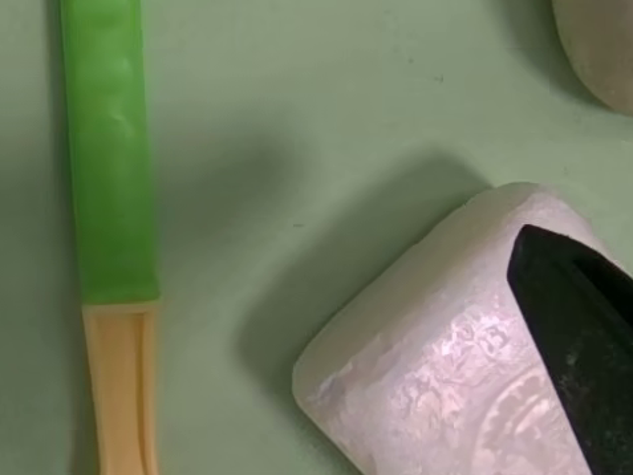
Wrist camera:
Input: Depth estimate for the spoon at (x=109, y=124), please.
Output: approx. 15.3 centimeters
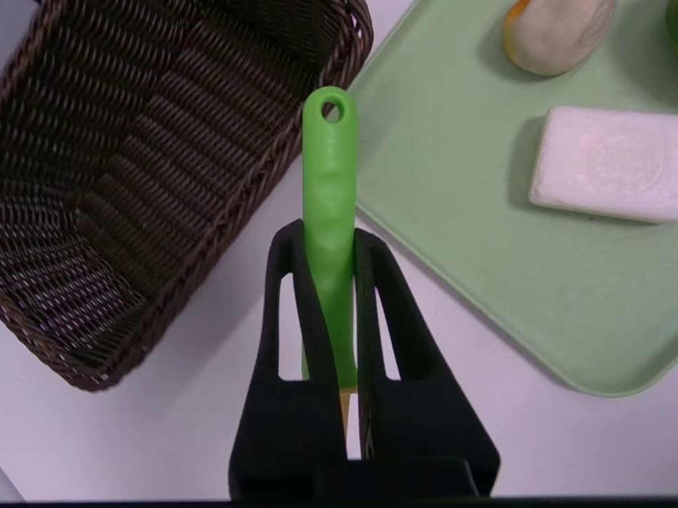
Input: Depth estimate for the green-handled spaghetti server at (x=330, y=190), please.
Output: approx. 12.6 centimeters
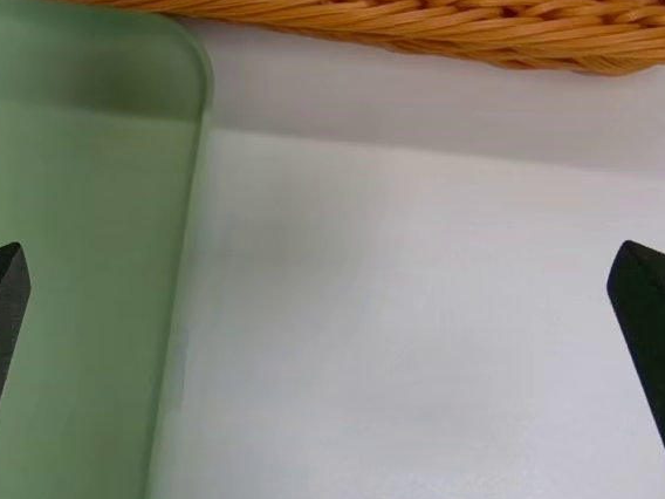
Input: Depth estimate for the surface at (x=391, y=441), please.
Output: approx. 29.6 centimeters
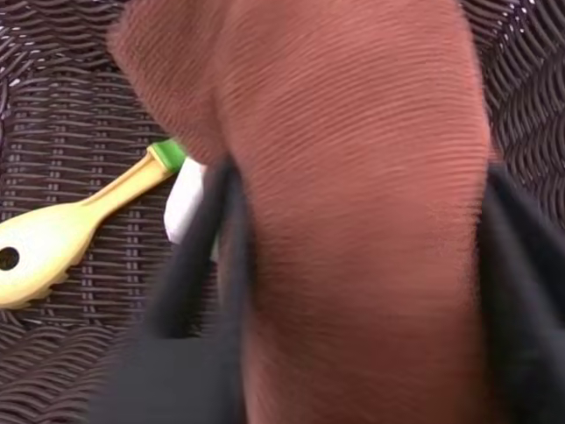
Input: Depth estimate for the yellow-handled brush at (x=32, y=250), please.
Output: approx. 24.6 centimeters
